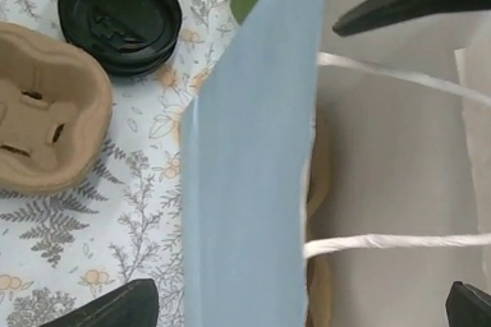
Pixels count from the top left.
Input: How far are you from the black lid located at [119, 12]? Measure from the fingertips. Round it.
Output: Roughly 36 centimetres.
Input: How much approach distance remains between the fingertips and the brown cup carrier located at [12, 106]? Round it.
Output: Something like 22 centimetres.
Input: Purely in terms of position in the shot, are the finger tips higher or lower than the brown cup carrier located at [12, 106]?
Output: In the shot, the finger tips appear lower than the brown cup carrier located at [12, 106].
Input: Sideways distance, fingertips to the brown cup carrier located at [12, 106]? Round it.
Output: About 21 centimetres left.
